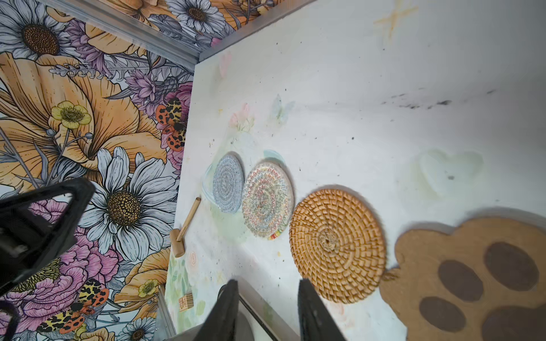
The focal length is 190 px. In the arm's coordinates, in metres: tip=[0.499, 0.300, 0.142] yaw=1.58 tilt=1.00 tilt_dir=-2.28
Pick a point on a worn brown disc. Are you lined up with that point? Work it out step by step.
Worn brown disc: at (336, 237)
Spot straight below the gripper: (366, 250)
Gap right in the picture ≈ -0.030 m
Gap up in the picture ≈ 0.008 m
Picture right, in the arm's axes = (cos(yaw), sin(yaw)) = (cos(1.58), sin(1.58)) = (-0.009, 1.000)
Picture up, in the arm's axes = (-sin(yaw), cos(yaw)) = (-1.000, -0.009)
Move = gap right · picture right + gap up · picture up = -0.030 · (-0.009, 1.000) + 0.008 · (-1.000, -0.009) = (-0.008, -0.030) m
Target = tip + move = (0.499, 0.300) + (-0.008, -0.030) = (0.491, 0.270) m
Length of the move = √((-0.008)² + (-0.030)²) = 0.031 m
Lined up (within 0.02 m)? 0.031 ≥ 0.02, so no
